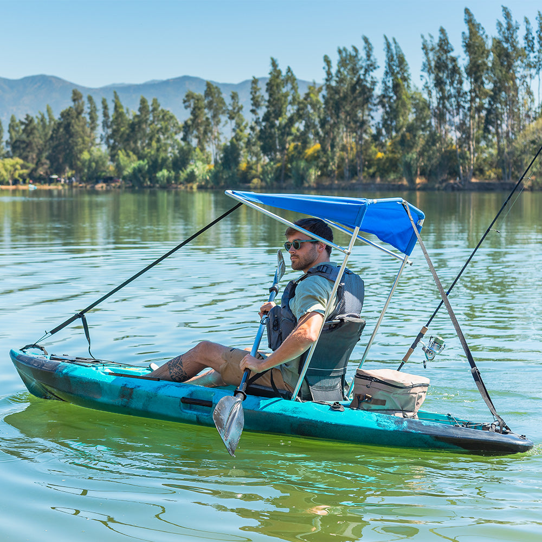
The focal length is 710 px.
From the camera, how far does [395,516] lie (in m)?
4.44

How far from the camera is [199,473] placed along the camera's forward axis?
5.21m

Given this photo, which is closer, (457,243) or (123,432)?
(123,432)

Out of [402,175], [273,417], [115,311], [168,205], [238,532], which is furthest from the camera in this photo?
[402,175]

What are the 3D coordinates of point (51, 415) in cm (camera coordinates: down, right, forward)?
(135, -205, 665)

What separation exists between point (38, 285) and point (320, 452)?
9.26 m

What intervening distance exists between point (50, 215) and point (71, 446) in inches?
1280

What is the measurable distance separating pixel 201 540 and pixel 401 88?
79237 millimetres

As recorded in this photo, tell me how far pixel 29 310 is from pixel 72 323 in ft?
3.51

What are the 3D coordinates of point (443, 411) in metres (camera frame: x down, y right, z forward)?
(1.27, 1.56, 6.46)

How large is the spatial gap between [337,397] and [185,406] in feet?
4.19

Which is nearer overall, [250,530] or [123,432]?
[250,530]

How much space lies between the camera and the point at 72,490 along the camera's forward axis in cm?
487

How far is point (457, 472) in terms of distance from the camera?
5.14 m

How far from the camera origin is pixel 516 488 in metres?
4.82

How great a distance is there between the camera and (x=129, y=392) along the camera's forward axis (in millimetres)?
6254

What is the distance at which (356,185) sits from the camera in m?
77.1

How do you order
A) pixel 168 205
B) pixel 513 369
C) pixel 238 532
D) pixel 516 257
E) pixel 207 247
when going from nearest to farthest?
1. pixel 238 532
2. pixel 513 369
3. pixel 516 257
4. pixel 207 247
5. pixel 168 205

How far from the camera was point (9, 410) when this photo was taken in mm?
6750

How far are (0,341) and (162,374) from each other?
3798 millimetres

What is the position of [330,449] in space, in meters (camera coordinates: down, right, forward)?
(1.42, 0.48, 5.71)

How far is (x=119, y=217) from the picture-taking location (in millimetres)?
35500

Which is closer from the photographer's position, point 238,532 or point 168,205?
point 238,532
